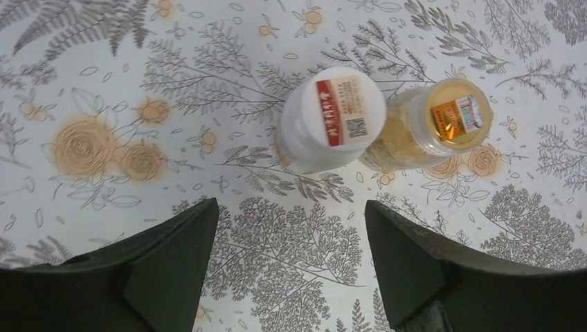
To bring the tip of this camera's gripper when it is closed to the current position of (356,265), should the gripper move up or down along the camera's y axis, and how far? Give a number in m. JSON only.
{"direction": "down", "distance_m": 0.059}

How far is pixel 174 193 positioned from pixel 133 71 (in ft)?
0.319

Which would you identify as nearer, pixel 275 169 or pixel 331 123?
pixel 331 123

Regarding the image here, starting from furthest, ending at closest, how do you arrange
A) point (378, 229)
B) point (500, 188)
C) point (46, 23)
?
point (500, 188) > point (46, 23) > point (378, 229)

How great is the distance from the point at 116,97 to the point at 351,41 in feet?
0.623

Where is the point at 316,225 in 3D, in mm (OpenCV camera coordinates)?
(17, 45, 235)

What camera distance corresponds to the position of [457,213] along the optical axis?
0.252m

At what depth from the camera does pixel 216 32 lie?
0.764 ft

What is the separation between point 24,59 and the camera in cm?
21.4

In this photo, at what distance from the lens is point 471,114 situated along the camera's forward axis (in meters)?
0.151

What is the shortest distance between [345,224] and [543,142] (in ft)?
0.655

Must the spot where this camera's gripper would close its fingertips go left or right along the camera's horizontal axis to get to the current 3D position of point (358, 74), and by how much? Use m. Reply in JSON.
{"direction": "right", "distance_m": 0.031}

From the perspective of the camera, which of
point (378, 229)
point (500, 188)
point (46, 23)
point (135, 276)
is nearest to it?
point (135, 276)

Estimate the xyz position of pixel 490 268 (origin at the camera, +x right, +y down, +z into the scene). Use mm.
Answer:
(44, 22, 66)

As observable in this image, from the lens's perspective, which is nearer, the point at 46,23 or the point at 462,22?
the point at 46,23

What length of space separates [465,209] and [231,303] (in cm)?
20.7

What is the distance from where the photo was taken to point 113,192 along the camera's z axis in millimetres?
216

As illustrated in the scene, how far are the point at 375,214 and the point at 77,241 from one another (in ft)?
0.689

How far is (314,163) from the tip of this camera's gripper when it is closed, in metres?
0.026

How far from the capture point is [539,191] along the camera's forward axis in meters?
0.264

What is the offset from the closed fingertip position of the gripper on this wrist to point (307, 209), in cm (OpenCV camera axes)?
(1.2, 1.3, 8.5)

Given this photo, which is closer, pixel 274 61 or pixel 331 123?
pixel 331 123

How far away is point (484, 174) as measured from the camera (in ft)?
0.844

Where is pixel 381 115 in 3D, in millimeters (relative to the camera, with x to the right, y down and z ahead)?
(39, -24, 134)

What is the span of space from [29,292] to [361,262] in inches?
8.69

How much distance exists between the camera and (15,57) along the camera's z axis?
21.3 cm

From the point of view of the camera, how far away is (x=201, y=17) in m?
0.232
